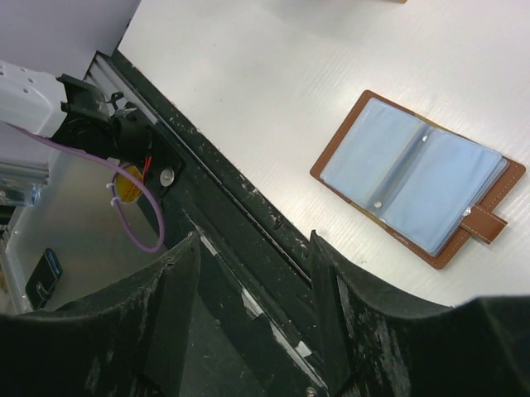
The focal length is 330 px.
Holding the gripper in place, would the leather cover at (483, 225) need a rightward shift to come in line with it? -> No
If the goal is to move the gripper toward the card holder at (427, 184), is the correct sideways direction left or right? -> Right
